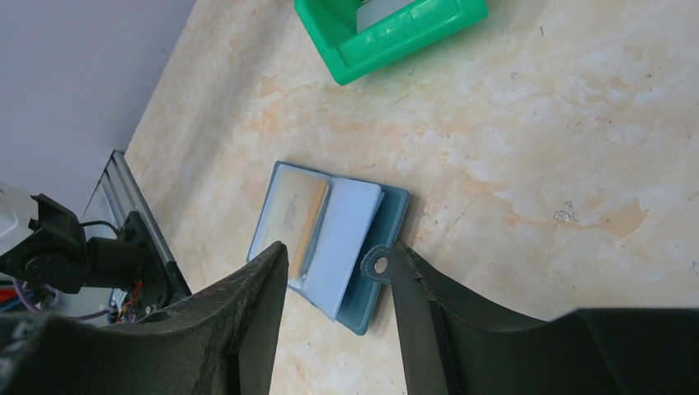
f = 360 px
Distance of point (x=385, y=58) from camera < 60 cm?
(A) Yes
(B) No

(A) Yes

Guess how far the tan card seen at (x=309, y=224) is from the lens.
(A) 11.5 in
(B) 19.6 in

(A) 11.5 in

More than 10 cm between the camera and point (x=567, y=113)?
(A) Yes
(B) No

(A) Yes

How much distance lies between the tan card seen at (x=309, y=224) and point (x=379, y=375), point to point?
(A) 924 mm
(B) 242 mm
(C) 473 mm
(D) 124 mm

(D) 124 mm

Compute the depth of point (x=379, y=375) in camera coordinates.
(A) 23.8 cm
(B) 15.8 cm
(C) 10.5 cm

(A) 23.8 cm

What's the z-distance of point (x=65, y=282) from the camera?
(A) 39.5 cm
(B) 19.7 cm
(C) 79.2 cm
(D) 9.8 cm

(A) 39.5 cm

